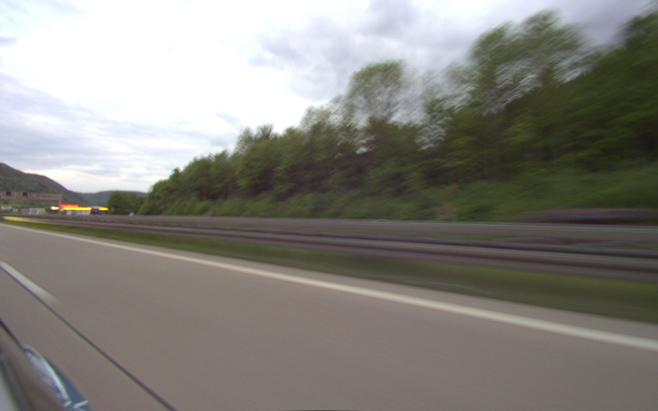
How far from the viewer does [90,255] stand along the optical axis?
1110 cm

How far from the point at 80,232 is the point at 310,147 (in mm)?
33964

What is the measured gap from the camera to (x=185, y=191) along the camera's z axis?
7898 centimetres

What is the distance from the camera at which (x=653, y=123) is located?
29510mm

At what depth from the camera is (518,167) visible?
124 ft

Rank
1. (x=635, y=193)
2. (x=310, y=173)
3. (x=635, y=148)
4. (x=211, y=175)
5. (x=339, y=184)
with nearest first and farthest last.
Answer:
1. (x=635, y=193)
2. (x=635, y=148)
3. (x=339, y=184)
4. (x=310, y=173)
5. (x=211, y=175)

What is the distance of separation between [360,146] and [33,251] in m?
40.2

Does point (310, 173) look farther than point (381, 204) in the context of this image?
Yes

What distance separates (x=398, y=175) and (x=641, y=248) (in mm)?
37700

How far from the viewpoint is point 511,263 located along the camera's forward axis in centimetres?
569

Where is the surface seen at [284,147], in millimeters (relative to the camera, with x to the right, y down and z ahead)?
(-6196, -8764, 54599)

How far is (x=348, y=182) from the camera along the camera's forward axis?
1904 inches

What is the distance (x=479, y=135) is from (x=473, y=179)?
17.2 feet

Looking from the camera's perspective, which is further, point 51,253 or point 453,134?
point 453,134

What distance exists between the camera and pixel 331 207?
44124mm

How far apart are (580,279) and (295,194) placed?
49290 mm

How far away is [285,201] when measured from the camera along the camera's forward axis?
55903 millimetres

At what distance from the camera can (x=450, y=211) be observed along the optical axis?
32.0 meters

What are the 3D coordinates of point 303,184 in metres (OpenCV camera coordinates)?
(-3.23, -3.03, 54.44)

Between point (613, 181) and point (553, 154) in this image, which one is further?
point (553, 154)

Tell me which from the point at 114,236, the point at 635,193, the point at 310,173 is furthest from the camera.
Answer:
the point at 310,173

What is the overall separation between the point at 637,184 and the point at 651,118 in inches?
404

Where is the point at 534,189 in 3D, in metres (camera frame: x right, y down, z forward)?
(19.30, -1.32, 31.28)
